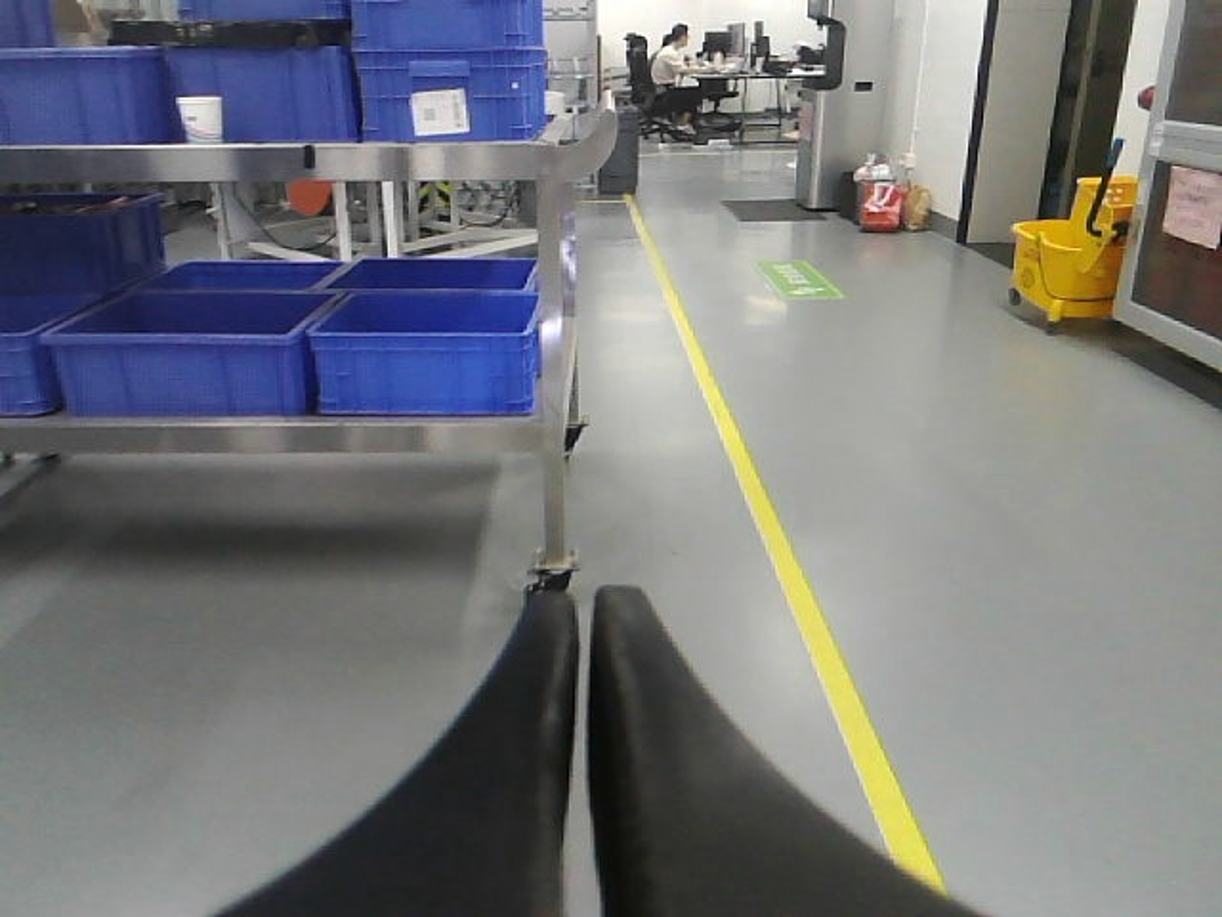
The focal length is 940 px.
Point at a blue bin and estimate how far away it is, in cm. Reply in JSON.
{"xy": [447, 354], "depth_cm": 167.6}
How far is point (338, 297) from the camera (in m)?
1.92
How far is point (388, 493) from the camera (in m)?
2.28
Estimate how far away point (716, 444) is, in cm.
255.8
